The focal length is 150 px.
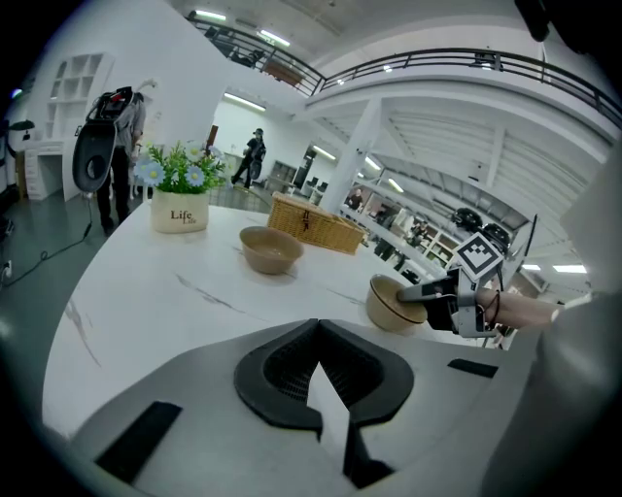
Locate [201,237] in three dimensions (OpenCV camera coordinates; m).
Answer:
(-0.222, -0.019, 0.246)

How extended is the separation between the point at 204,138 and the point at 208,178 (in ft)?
7.606

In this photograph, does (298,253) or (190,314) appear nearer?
(190,314)

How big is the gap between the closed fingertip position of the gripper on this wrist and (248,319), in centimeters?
10.1

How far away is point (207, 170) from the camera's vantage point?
20.6 cm

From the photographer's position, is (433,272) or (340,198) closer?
(433,272)

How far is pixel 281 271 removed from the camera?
241mm

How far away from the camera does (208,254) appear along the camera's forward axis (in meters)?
0.215

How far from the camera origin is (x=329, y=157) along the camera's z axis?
428.8 cm

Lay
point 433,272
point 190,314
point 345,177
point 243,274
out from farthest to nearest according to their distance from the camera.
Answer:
point 345,177 > point 433,272 > point 243,274 > point 190,314

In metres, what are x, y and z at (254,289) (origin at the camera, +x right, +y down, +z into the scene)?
(-0.087, 0.062, 0.198)

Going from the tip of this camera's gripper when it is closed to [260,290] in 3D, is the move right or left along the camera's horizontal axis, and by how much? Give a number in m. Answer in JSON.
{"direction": "left", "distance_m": 0.086}

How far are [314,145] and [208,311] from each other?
5.168 m

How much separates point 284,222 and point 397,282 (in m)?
0.308

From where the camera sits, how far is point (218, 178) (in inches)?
9.26

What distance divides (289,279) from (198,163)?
0.844ft

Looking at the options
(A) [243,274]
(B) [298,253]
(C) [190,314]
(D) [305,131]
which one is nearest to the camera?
(C) [190,314]

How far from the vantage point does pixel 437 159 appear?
7.324 feet

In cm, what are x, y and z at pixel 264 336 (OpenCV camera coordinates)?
(-3.0, 5.3, 7.6)

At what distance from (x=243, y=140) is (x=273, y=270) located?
461.3 centimetres

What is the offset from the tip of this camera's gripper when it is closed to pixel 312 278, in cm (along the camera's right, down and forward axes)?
(-1.3, 0.7, 17.3)

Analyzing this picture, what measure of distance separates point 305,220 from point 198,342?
13.44 inches

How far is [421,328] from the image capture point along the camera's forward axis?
0.265m

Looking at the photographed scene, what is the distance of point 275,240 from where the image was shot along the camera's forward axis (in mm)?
294

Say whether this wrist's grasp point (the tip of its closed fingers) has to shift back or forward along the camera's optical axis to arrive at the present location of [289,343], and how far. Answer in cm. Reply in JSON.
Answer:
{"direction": "back", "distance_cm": 3.9}

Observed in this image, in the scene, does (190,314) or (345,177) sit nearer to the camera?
(190,314)

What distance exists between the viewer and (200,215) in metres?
0.247
